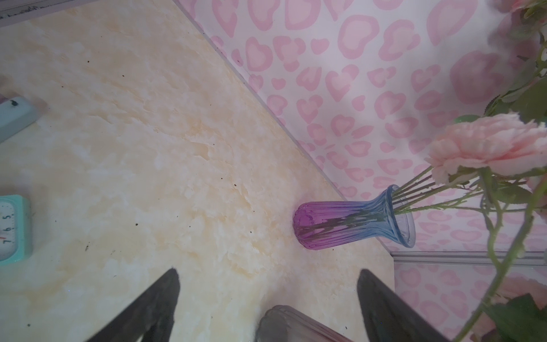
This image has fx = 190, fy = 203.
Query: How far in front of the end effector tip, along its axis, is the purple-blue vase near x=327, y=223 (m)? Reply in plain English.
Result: For the fingertips to be even with the purple-blue vase near x=327, y=223, the arm must advance 0.254 metres.
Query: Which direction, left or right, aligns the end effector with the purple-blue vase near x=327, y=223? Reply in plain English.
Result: For alignment with the purple-blue vase near x=327, y=223, the direction of travel is right.
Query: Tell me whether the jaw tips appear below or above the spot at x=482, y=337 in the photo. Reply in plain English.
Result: In the photo, the jaw tips are above the spot at x=482, y=337.
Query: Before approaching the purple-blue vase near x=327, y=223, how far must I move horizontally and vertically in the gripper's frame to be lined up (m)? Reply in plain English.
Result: The sideways and vertical offset from the gripper's axis to the purple-blue vase near x=327, y=223 is 0.135 metres to the right and 0.190 metres down.
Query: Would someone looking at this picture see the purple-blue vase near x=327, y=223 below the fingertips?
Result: No.
